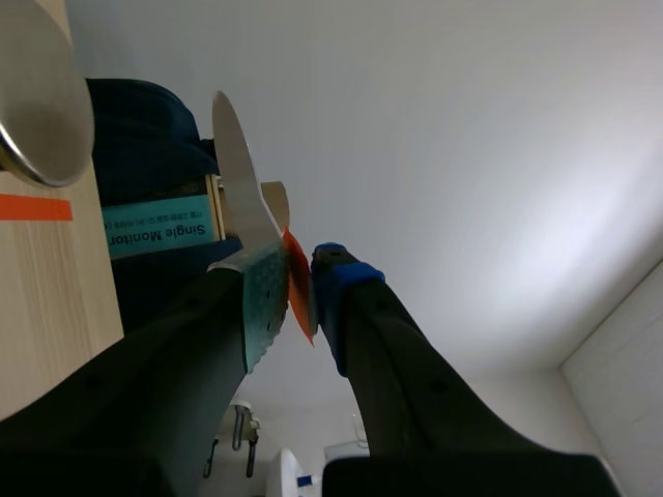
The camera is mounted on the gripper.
Q: Give the range difference of the spot at (x=496, y=409) relative to the spot at (x=537, y=84). Roughly is fine.
A: 1.4 meters
Q: Estimate depth: the spot at (x=612, y=418). Roughly is fine.
A: 2.1 meters
Q: How far back from the lens is the cap at (x=31, y=93)? Roughly is fine.
A: 0.1 meters
Q: How far is the spot at (x=584, y=230) from where the picture was taken? Roughly is fine.
A: 1.4 meters
Q: How far does the camera sit from the spot at (x=509, y=188)? Roughly is fine.
A: 1.2 meters
Q: Give me the range from the camera to the spot at (x=575, y=448). Roughly is fine.
A: 2.2 meters
Q: What is the distance between the camera and the spot at (x=206, y=122)? Roughly is fine.
A: 0.9 meters
Q: Determine the distance from the spot at (x=584, y=230) to the spot at (x=206, y=122). Roughly is fine.
A: 1.3 meters
